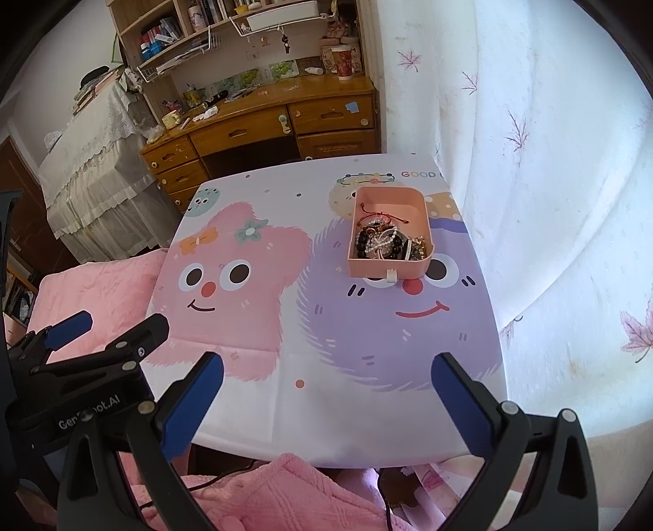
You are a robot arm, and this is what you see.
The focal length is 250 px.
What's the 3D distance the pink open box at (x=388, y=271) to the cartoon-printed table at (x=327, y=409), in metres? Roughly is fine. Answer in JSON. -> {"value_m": 0.22}
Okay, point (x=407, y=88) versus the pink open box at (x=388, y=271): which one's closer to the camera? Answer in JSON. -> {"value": "pink open box at (x=388, y=271)"}
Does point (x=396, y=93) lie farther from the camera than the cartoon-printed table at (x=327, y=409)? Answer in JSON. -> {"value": true}
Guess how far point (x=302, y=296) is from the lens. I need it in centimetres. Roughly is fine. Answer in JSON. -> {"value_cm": 40}
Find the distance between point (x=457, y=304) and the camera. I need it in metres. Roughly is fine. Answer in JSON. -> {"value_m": 0.35}
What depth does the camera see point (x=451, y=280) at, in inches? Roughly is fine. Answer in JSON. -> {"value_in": 15}
